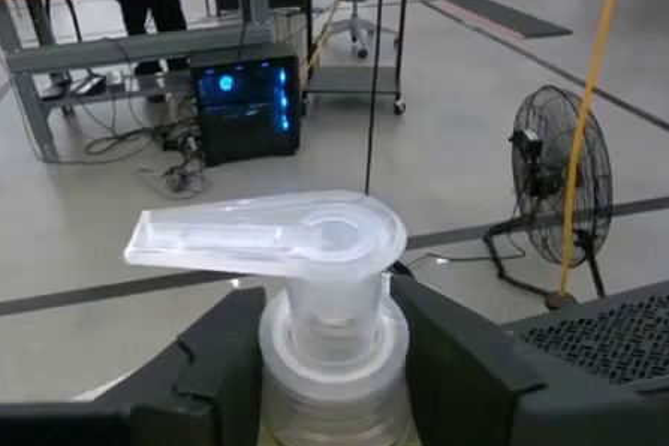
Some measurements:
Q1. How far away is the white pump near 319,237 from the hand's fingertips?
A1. About 3.6cm.

